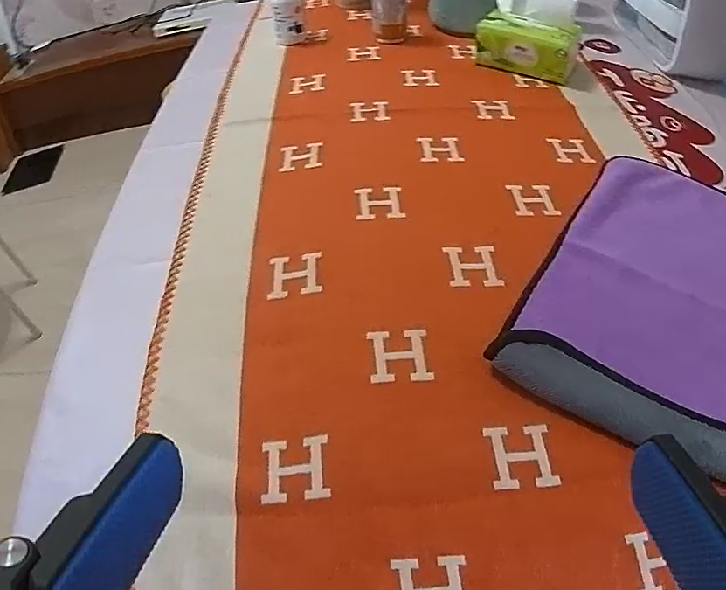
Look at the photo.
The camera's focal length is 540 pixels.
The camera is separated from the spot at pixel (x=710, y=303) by 0.394 metres.
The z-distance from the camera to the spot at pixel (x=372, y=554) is 0.299 metres.
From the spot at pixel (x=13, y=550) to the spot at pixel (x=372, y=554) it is 0.265 metres.
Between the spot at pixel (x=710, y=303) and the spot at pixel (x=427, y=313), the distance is 0.250 metres.
